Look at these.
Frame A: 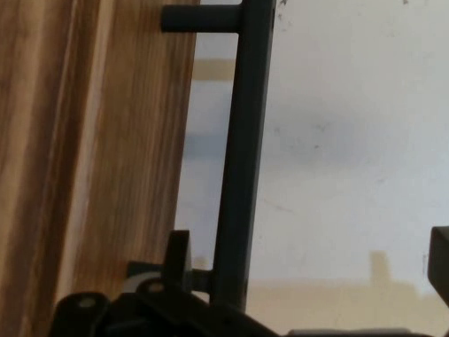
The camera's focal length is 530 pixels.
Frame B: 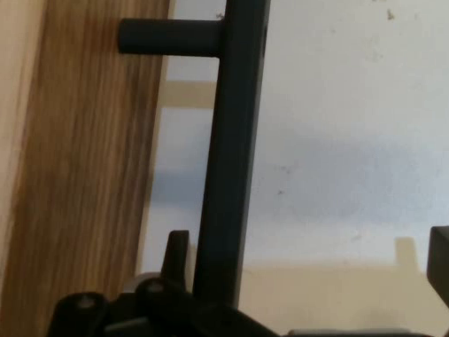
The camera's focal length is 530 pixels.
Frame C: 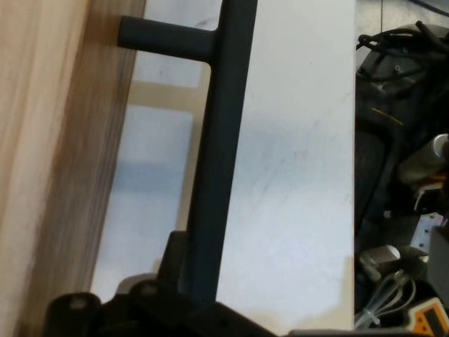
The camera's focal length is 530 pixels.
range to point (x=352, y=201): 0.279 m
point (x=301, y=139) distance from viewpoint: 0.283 m
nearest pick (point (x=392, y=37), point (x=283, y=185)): point (x=283, y=185)
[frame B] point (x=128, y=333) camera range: 0.119 m
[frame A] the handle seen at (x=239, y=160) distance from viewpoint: 0.240 m
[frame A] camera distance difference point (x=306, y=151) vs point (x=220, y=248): 0.070 m
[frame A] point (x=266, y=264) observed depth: 0.301 m
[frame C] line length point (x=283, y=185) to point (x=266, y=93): 0.050 m
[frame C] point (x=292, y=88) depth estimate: 0.288 m
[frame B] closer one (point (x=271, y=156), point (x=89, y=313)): point (x=89, y=313)
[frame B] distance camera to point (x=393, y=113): 0.243 m
